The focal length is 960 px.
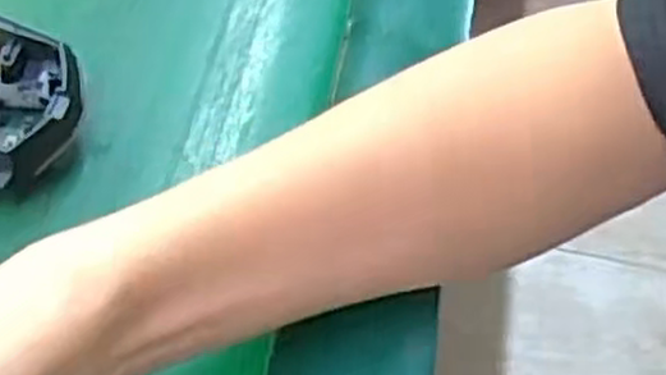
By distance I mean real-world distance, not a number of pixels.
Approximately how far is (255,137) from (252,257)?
0.126 m

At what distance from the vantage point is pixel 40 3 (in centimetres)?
41.3

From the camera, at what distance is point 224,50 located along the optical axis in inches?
15.55

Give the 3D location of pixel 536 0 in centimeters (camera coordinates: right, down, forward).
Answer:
(30.3, -28.1, 145.1)

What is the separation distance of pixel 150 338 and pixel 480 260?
120 millimetres

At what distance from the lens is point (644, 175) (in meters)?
0.342

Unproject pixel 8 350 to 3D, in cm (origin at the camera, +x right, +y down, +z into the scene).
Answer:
(-7.4, 3.7, 21.6)

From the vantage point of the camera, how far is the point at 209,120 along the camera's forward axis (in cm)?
37.8

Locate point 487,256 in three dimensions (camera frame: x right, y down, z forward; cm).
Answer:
(5.0, 2.2, 32.1)

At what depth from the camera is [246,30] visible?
40.5 cm

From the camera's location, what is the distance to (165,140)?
1.229ft

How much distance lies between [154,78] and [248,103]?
4.2 cm

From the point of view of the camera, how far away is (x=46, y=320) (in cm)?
22.3

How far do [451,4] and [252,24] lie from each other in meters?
0.086

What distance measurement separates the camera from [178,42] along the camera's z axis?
398 millimetres

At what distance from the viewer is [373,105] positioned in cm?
29.9
